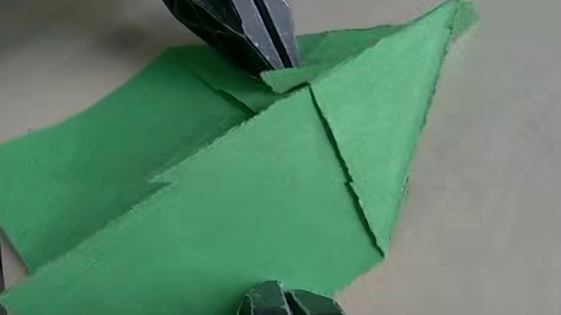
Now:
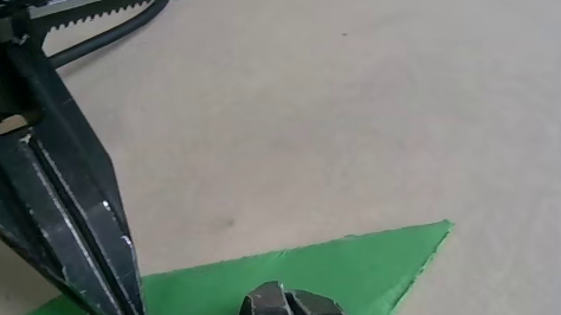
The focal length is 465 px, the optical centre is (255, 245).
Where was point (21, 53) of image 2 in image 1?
out of view
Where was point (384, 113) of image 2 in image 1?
out of view
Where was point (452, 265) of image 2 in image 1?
[477, 51]
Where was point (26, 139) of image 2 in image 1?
out of view
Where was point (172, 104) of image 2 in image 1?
out of view
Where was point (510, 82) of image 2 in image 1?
out of view
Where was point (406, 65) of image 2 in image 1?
out of view
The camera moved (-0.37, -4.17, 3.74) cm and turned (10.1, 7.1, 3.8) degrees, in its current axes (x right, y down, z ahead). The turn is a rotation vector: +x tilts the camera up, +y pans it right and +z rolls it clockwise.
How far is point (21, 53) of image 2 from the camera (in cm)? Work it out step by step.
Same point in image 1: out of view, so can't triangulate
Estimated depth ≈ 11.3 cm
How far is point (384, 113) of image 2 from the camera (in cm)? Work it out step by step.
Same point in image 1: out of view, so can't triangulate
Estimated depth ≈ 15.6 cm
